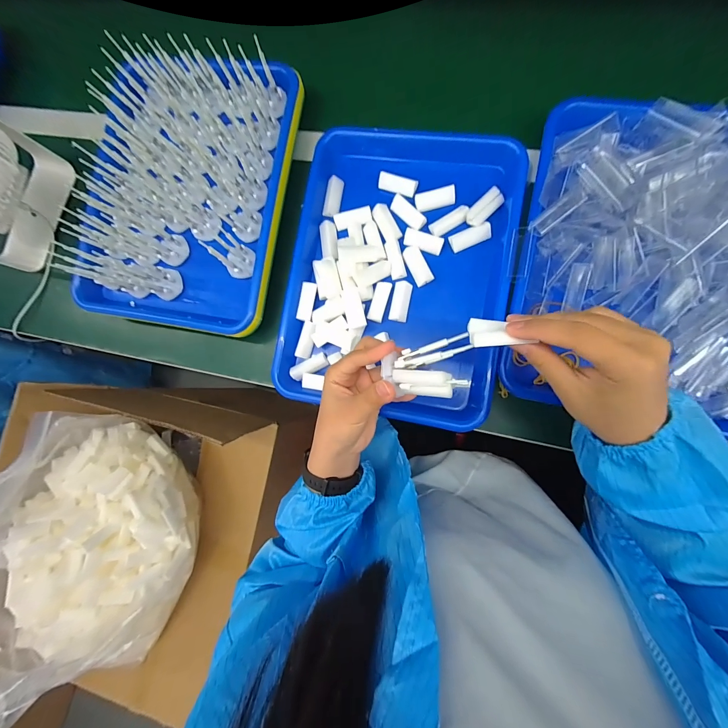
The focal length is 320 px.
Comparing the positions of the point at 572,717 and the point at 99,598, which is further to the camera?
the point at 99,598

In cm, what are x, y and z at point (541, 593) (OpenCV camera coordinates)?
(12.5, 16.2, 22.5)

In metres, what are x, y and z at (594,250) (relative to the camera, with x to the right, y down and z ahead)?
(0.241, -0.119, 0.333)

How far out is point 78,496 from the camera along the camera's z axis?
52.1 cm

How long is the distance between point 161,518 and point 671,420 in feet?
2.17

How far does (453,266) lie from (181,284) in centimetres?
33.8

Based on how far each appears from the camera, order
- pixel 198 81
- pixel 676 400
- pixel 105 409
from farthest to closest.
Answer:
1. pixel 105 409
2. pixel 198 81
3. pixel 676 400

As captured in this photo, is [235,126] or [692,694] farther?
[235,126]

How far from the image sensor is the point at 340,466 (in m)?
0.32

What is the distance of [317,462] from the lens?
1.057 ft

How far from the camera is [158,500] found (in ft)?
1.71

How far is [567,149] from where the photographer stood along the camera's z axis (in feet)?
1.11

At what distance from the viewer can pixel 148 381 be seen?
3.450ft

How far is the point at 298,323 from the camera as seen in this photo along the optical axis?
1.274ft

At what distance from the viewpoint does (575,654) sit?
0.619 feet

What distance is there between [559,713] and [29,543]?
70.9 cm

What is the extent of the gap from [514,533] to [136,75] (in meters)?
0.66

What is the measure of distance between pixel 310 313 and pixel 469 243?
20.5cm

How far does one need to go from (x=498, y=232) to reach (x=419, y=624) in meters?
0.38

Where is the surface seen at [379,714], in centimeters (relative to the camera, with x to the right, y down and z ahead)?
(0.8, 18.1, 16.4)

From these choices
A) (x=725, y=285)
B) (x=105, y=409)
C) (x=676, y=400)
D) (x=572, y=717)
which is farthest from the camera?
(x=105, y=409)

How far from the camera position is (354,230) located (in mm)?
392

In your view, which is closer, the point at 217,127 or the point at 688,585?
the point at 688,585
